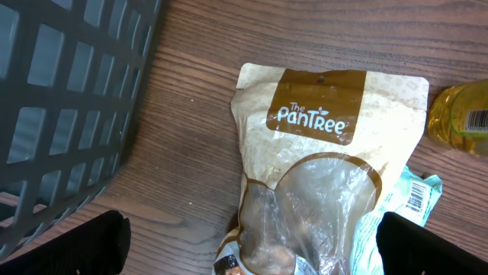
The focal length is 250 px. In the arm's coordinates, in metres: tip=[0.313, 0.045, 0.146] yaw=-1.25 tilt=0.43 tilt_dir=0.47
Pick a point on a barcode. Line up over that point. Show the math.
Barcode: pixel (473, 121)
Where the gripper would land: (252, 175)
Gap right in the picture: about 0.166 m
Gap up in the picture: about 0.046 m
Picture right, in the arm's axes = (cos(yaw), sin(yaw)) = (cos(-1.25), sin(-1.25)) = (0.315, -0.949)
Picture up, in the arm's axes = (-sin(yaw), cos(yaw)) = (0.949, 0.315)
Move = gap right * picture right + gap up * picture up = 0.166 * (0.315, -0.949) + 0.046 * (0.949, 0.315) = (0.096, -0.143) m
Target = tip + move = (0.313, 0.045) + (0.096, -0.143) = (0.409, -0.098) m
Length of the move = sqrt(0.096^2 + (-0.143)^2) = 0.172 m
Lined up to begin with (within 0.02 m)? 0.172 >= 0.02, so no
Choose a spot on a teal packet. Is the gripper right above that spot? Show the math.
Teal packet: pixel (412, 198)
Where the gripper would land: (252, 175)
Gap right in the picture: about 0.140 m
Gap up in the picture: about -0.020 m
Picture right, in the arm's axes = (cos(yaw), sin(yaw)) = (cos(-1.25), sin(-1.25)) = (0.315, -0.949)
Picture up, in the arm's axes = (-sin(yaw), cos(yaw)) = (0.949, 0.315)
Move = gap right * picture right + gap up * picture up = 0.140 * (0.315, -0.949) + (-0.020) * (0.949, 0.315) = (0.025, -0.139) m
Target = tip + move = (0.313, 0.045) + (0.025, -0.139) = (0.338, -0.094) m
Length of the move = sqrt(0.025^2 + (-0.139)^2) = 0.141 m
Lined up (within 0.02 m)? 0.141 >= 0.02, so no
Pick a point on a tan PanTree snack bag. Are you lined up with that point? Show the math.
Tan PanTree snack bag: pixel (329, 123)
Where the gripper would land: (252, 175)
Gap right in the picture: about 0.060 m
Gap up in the picture: about 0.043 m
Picture right, in the arm's axes = (cos(yaw), sin(yaw)) = (cos(-1.25), sin(-1.25)) = (0.315, -0.949)
Picture up, in the arm's axes = (-sin(yaw), cos(yaw)) = (0.949, 0.315)
Move = gap right * picture right + gap up * picture up = 0.060 * (0.315, -0.949) + 0.043 * (0.949, 0.315) = (0.060, -0.043) m
Target = tip + move = (0.313, 0.045) + (0.060, -0.043) = (0.373, 0.002) m
Length of the move = sqrt(0.060^2 + (-0.043)^2) = 0.074 m
Lined up (within 0.02 m)? 0.074 >= 0.02, so no
